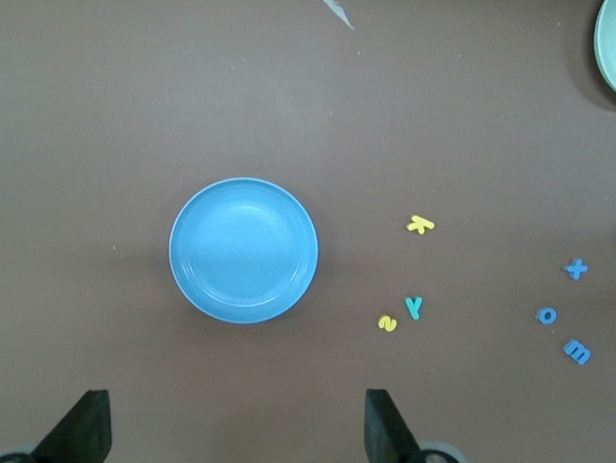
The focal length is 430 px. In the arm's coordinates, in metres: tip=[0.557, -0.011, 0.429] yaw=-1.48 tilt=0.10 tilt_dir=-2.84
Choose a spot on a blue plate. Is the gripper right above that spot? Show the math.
Blue plate: pixel (244, 239)
Where the gripper would land: (251, 222)
Error right in the image ≈ -0.011 m
Error up in the image ≈ -0.023 m
Image right, in the arm's axes = (cos(yaw), sin(yaw)) = (cos(-1.48), sin(-1.48)) = (0.091, -0.996)
Image up, in the arm's axes = (-sin(yaw), cos(yaw)) = (0.996, 0.091)
Move = error right * image right + error up * image up = -0.011 * (0.091, -0.996) + (-0.023) * (0.996, 0.091) = (-0.024, 0.009) m
Target = tip + move = (0.557, -0.011) + (-0.024, 0.009) = (0.533, -0.002) m
Length of the move = sqrt((-0.024)^2 + 0.009^2) = 0.026 m
Lined up (within 0.02 m)? 0.026 >= 0.02, so no
